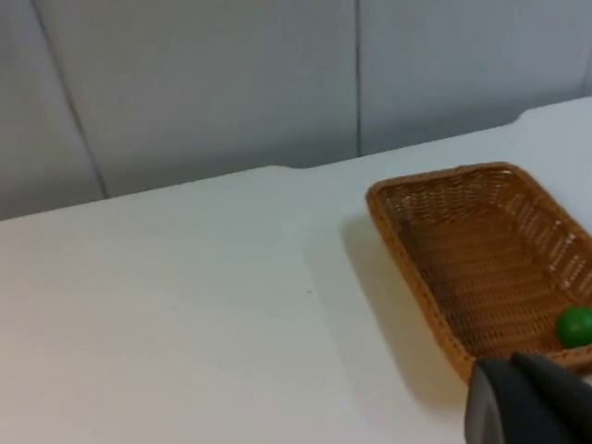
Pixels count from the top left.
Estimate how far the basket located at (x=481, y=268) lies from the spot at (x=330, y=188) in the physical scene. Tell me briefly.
I get 249 millimeters.

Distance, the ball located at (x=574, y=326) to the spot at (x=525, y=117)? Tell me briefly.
Close to 490 millimeters.

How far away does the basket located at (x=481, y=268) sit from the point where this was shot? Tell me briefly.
Roughly 642 millimeters.

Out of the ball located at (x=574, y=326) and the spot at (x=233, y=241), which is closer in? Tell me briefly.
The ball located at (x=574, y=326), by the look of it.

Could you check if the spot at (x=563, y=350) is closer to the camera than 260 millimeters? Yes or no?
no

